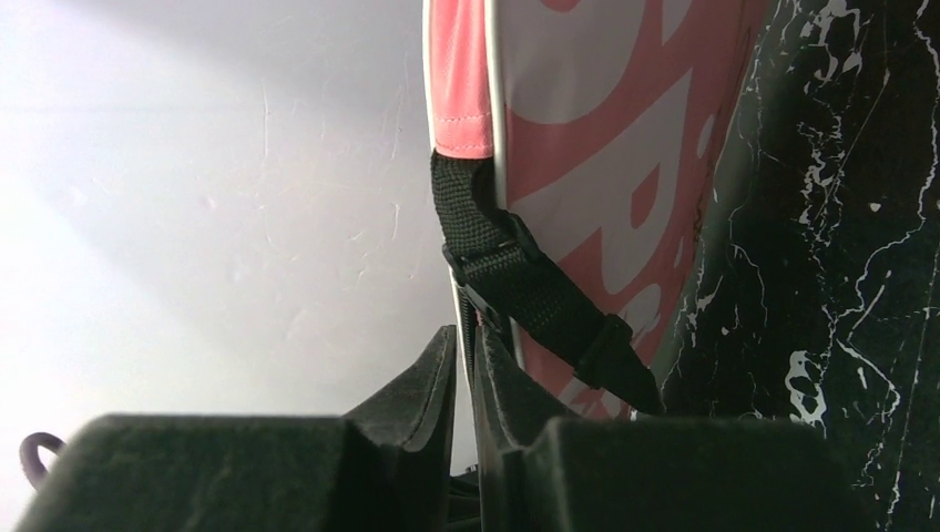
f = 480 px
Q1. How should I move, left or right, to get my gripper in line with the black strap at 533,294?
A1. right

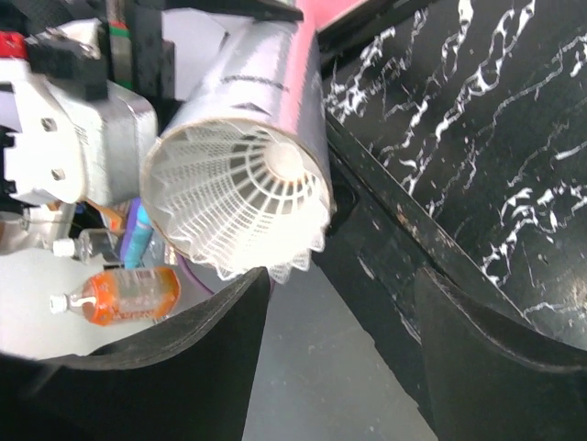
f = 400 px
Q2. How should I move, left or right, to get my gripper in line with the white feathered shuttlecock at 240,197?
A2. left

